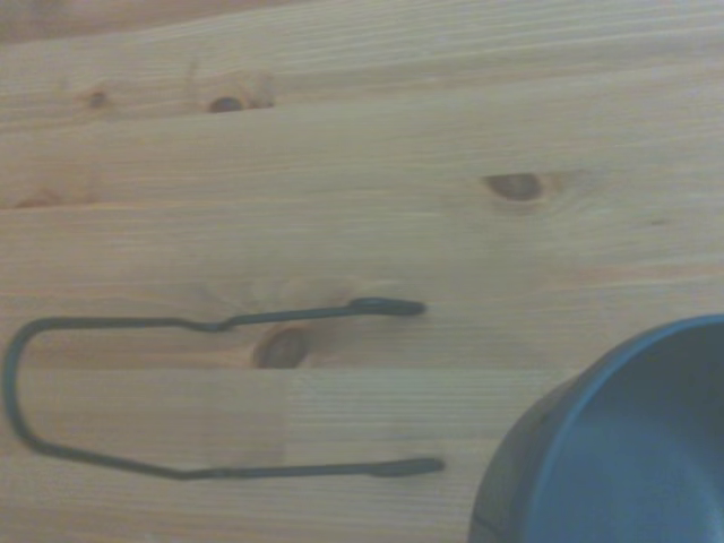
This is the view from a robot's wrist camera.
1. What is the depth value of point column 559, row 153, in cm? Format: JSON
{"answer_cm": 32.3}
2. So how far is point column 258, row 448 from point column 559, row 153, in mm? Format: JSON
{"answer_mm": 198}
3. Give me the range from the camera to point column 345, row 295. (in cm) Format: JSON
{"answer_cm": 33.6}
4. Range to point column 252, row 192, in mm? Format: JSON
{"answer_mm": 359}
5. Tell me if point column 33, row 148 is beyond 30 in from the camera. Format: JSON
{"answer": false}
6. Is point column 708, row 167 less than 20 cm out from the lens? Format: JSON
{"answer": false}
